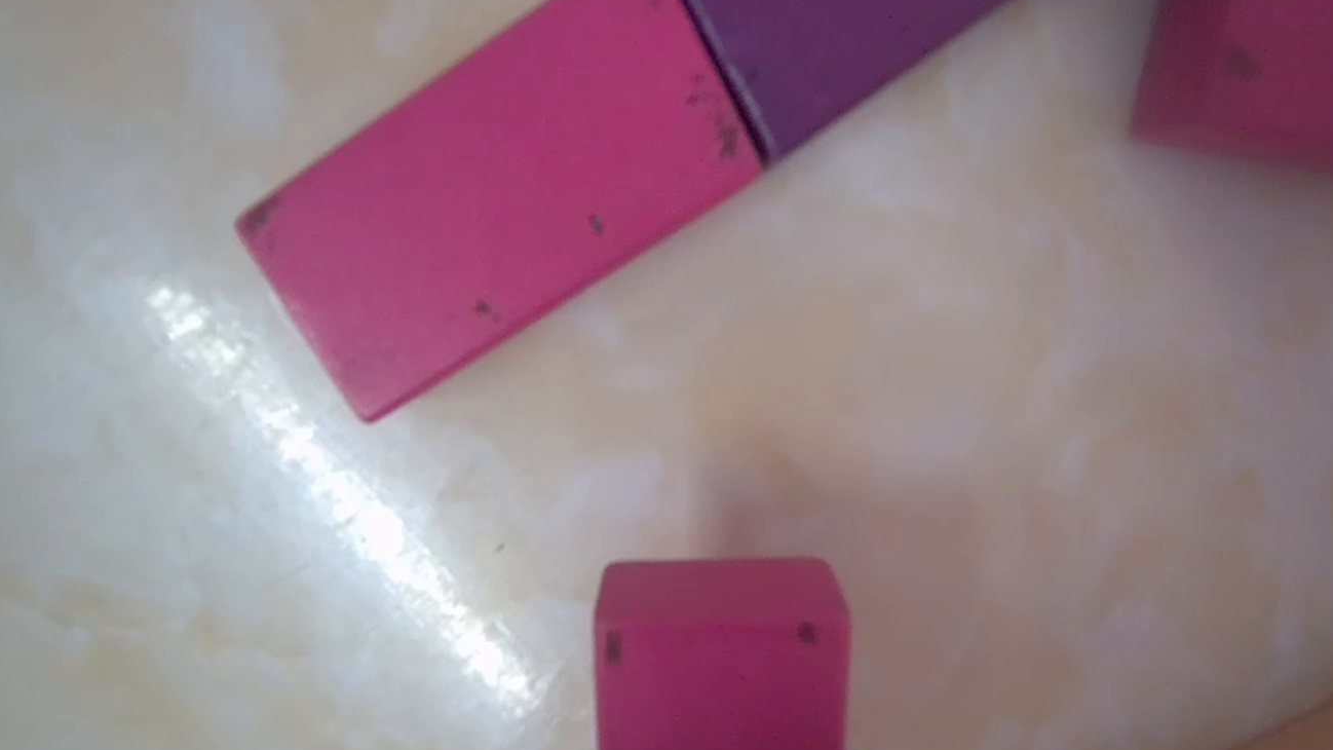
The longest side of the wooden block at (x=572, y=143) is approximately 60 mm.
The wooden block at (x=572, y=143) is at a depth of 84 mm.
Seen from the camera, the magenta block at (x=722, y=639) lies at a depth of 76 mm.
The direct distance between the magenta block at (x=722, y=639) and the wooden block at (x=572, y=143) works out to 57 mm.
